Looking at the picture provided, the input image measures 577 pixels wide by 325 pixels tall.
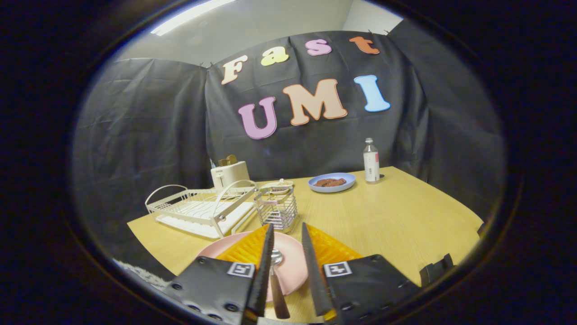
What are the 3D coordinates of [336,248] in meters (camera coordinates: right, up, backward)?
(0.034, -0.068, -0.091)

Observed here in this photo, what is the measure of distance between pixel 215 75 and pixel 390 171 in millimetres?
1551

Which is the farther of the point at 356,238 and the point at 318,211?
the point at 318,211

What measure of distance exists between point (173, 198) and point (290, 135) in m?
0.79

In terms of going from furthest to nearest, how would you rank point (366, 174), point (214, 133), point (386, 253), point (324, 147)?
point (214, 133) > point (324, 147) > point (366, 174) > point (386, 253)

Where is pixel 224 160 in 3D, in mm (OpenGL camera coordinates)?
(-337, 43, -692)

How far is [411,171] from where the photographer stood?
0.67 metres

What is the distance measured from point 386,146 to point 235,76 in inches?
48.68

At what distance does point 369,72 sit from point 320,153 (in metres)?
0.73

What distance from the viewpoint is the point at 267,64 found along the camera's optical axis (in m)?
0.83

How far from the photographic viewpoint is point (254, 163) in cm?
101.7

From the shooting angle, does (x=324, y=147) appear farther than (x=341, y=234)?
Yes

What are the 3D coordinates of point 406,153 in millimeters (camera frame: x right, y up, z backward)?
(687, 101, -681)

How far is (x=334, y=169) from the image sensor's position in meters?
0.88

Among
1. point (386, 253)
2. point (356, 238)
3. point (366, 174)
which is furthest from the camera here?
point (366, 174)

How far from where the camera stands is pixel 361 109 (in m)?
0.75

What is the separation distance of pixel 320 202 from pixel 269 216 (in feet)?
0.62

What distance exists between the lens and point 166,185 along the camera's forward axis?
70.6cm

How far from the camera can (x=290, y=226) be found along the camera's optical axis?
0.32 metres

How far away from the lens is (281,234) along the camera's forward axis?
0.826 feet

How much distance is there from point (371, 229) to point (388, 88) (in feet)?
3.01

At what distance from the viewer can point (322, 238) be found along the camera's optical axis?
0.360 feet

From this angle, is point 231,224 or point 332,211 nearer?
point 231,224
